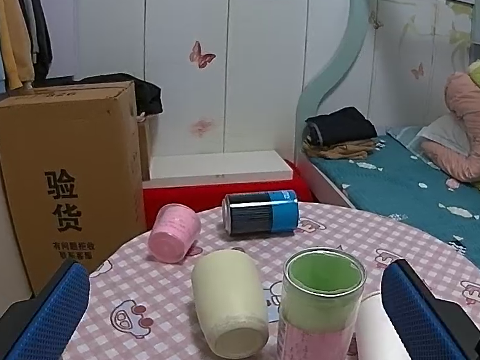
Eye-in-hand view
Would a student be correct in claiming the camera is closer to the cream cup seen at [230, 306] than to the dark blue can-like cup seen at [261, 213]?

yes

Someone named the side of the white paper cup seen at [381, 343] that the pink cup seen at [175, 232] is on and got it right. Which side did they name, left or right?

left

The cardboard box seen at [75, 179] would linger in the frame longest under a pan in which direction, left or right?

left

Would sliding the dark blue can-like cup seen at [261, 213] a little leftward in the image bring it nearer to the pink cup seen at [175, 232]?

yes

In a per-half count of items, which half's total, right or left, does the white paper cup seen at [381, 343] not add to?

left

